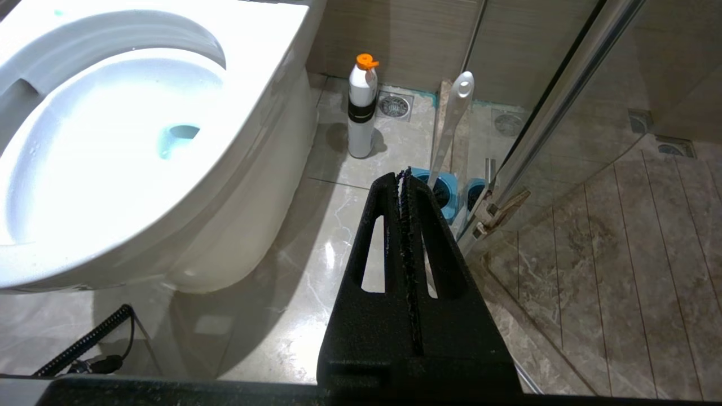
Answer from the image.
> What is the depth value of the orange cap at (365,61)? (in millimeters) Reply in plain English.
From the viewpoint of this photo, the orange cap at (365,61) is 704 mm away.
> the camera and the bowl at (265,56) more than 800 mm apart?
nope
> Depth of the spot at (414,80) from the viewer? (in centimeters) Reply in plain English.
The spot at (414,80) appears at a camera distance of 101.5 cm.
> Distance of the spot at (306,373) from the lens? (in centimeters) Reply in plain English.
In this image, the depth of the spot at (306,373) is roughly 66.7 cm.
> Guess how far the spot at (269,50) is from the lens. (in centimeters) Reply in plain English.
The range from the camera to the spot at (269,50) is 49.0 cm.
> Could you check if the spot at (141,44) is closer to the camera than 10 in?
nope
